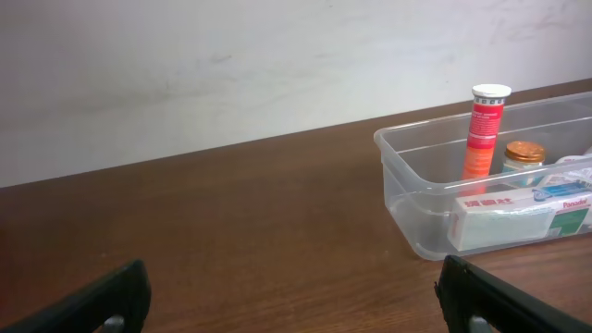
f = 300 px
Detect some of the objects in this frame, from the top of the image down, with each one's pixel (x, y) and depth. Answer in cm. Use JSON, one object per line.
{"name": "red orange tube", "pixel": [489, 99], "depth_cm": 30.1}
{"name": "small glass jar", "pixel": [518, 155], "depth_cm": 35.5}
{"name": "clear plastic container", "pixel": [423, 161], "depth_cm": 37.5}

